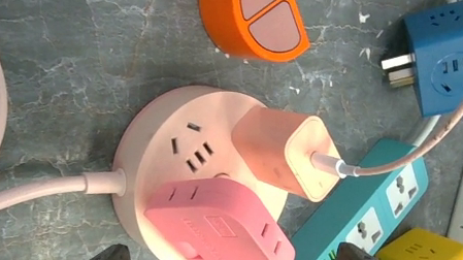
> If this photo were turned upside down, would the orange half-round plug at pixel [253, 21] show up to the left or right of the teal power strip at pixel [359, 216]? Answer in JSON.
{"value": "right"}
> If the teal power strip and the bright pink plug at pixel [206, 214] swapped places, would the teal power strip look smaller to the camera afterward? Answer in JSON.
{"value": "no"}
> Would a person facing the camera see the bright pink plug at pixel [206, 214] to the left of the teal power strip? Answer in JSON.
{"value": "no"}
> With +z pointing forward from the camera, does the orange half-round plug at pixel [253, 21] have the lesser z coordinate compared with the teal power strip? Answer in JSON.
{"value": "yes"}
